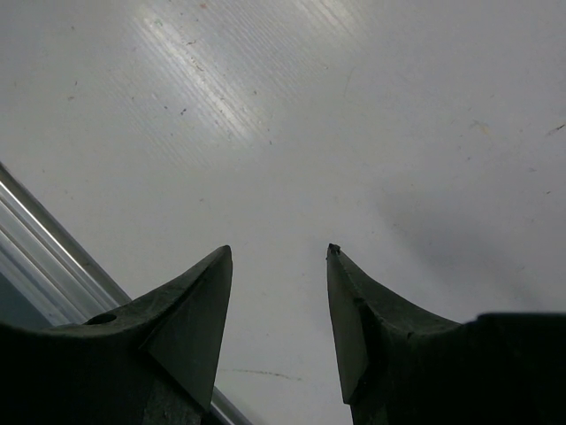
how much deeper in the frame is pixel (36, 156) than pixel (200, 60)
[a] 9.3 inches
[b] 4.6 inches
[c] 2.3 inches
c
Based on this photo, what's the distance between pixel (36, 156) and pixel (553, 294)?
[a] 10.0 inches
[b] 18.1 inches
b
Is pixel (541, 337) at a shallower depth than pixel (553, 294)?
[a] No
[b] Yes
b
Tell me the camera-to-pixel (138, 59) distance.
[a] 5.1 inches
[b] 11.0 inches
b
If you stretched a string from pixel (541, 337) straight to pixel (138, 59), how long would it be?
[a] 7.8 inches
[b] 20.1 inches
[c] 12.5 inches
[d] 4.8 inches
c
